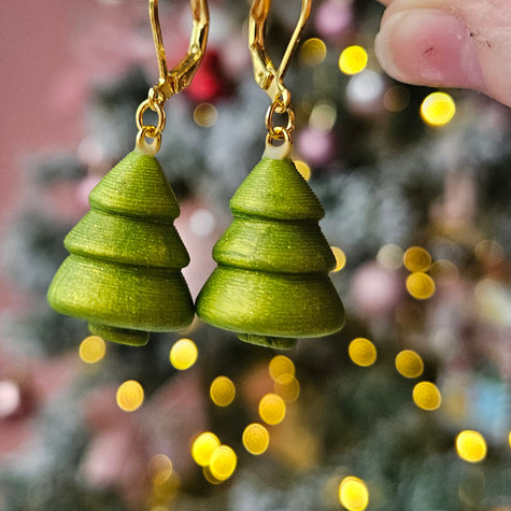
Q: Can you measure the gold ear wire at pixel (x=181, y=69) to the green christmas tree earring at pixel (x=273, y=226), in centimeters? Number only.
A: 2.3
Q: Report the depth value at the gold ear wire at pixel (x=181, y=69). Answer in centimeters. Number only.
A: 11.9
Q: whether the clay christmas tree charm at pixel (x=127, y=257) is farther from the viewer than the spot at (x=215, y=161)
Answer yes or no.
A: No
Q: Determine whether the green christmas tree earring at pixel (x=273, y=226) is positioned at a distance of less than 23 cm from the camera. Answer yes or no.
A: Yes
